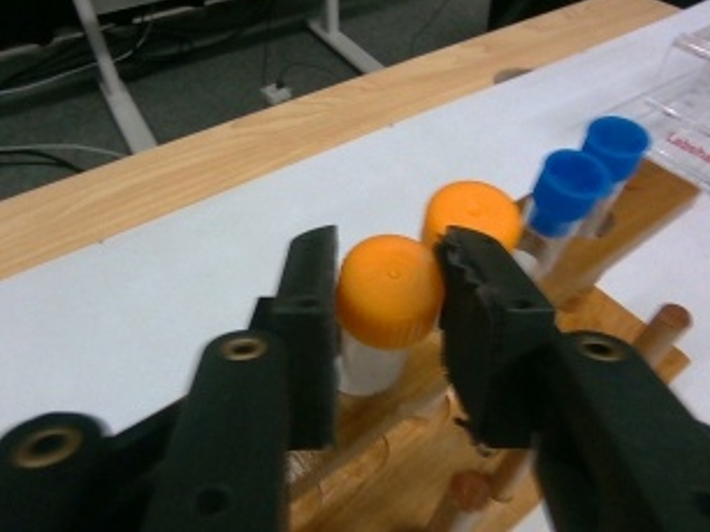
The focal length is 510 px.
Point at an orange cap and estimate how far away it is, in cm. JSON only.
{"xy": [388, 286], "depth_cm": 8.4}
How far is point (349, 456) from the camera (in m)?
0.120
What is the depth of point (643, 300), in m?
0.248
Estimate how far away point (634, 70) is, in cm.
40.1
